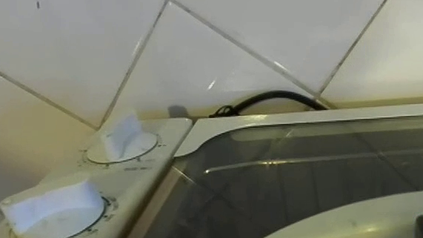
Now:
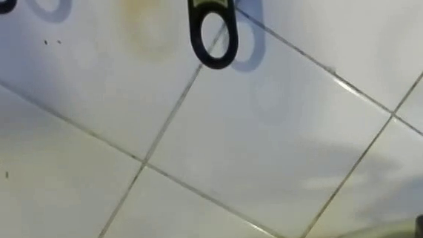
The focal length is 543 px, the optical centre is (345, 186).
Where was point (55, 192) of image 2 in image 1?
[83, 25]
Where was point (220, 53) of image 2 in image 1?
out of view
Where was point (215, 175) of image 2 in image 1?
[237, 13]
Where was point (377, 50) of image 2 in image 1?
out of view
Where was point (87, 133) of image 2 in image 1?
out of view
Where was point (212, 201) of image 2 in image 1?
[234, 42]
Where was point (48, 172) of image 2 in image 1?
[76, 3]
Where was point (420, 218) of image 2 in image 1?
on the gripper
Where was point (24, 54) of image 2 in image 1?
out of view
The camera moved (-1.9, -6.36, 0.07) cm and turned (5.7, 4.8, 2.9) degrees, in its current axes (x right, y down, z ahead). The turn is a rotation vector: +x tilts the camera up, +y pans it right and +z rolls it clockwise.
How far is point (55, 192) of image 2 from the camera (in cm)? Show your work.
In image 1: (83, 25)
Lens distortion: small
With the camera's turn undone = (83, 25) rotated by (-5.7, -4.8, -2.9) degrees = (25, 91)
Disparity in y = 91 - 192 = -101 px
Pixels from centre = 91 - 186 = -95 px
Depth = (focal length * move down - pixels from centre * move ahead) / disparity = (543 * (-6.36) - (-95) * 0.07) / (-101) = (-3453.48 - (-6.65)) / (-101) = -3446.83 / (-101) = 34.1 cm
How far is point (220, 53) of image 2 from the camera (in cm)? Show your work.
In image 1: out of view, so can't triangulate
Depth by eye ≈ 29.9 cm
